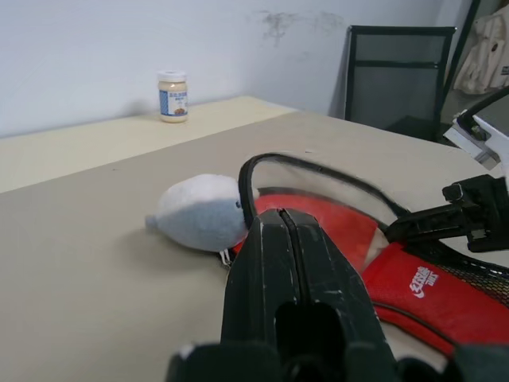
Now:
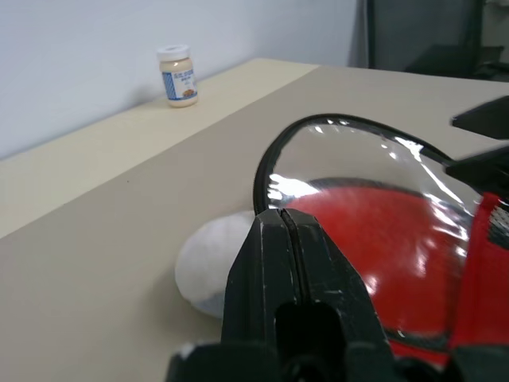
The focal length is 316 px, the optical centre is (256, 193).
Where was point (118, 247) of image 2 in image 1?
[96, 217]
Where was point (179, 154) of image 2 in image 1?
[162, 158]
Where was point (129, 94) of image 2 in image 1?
[126, 104]
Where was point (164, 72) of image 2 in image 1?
[161, 90]
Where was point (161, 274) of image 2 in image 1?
[130, 239]
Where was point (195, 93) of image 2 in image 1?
[185, 112]
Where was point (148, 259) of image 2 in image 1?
[121, 228]
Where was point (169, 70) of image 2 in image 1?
[165, 89]
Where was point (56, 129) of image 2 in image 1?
[53, 121]
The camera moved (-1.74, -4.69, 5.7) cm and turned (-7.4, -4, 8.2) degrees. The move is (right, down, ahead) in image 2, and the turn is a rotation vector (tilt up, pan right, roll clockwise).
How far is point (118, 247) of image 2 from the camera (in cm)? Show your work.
Same point in image 1: (96, 217)
Lens distortion: small
With the camera's turn undone = (96, 217) rotated by (7.4, 4, -8.2) degrees = (126, 196)
Shift in y = 196 - 247 = -51 px
Pixels from centre = 196 - 193 = 3 px
Depth = (focal length * move down - pixels from centre * move ahead) / shift = (316 * (-4.69) - 3 * 5.7) / (-51) = (-1482.04 - 17.1) / (-51) = -1499.14 / (-51) = 29.4 cm
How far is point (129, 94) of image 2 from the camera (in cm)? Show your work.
Same point in image 1: (126, 104)
Lens distortion: small
With the camera's turn undone = (126, 104) rotated by (7.4, 4, -8.2) degrees = (132, 80)
Shift in y = 80 - 94 = -14 px
Pixels from centre = 80 - 193 = -113 px
Depth = (focal length * move down - pixels from centre * move ahead) / shift = (316 * (-4.69) - (-113) * 5.7) / (-14) = (-1482.04 - (-644.1)) / (-14) = -837.94 / (-14) = 59.9 cm
